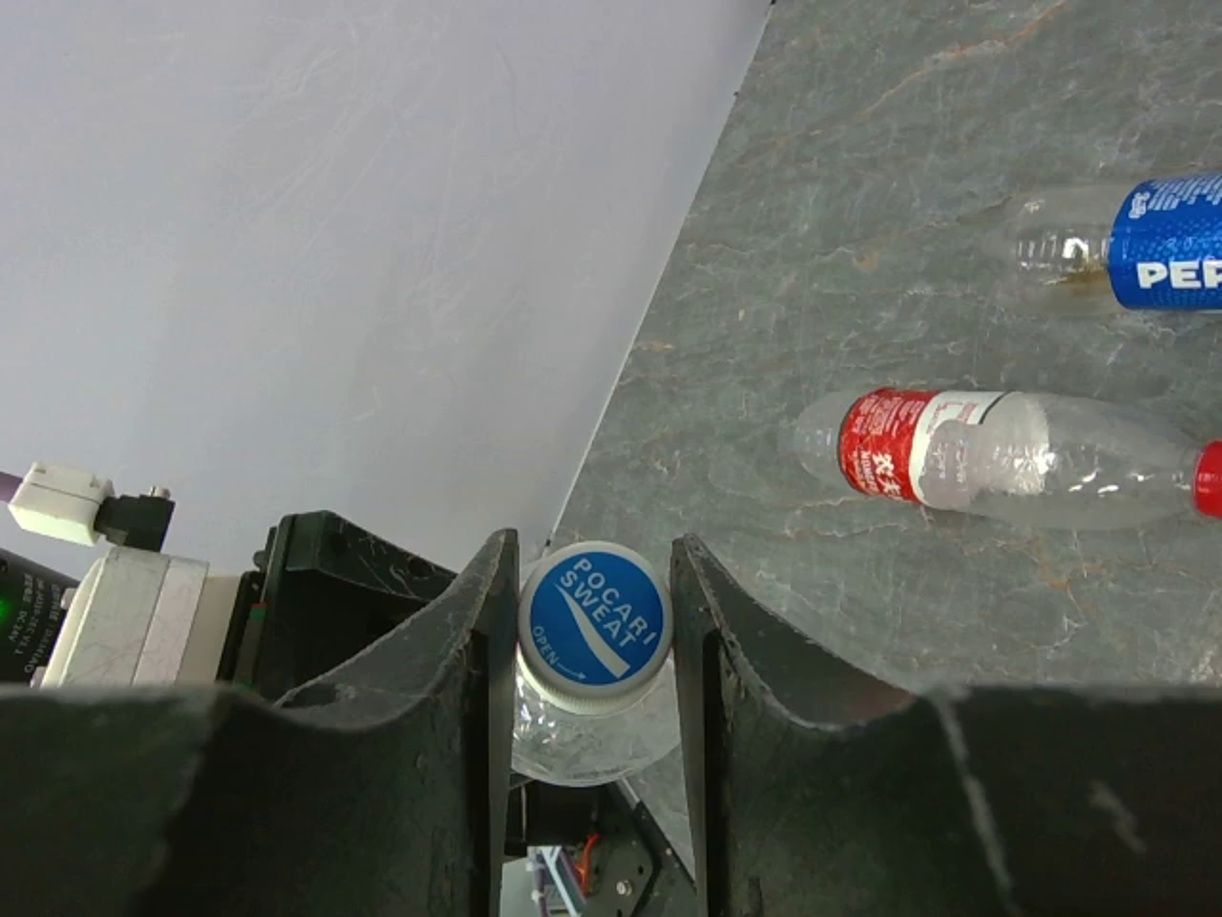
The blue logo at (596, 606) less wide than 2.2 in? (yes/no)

yes

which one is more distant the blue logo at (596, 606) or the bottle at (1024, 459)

the bottle

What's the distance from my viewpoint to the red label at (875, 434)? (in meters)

about 0.403 m

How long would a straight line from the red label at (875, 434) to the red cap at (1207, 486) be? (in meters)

about 0.147 m

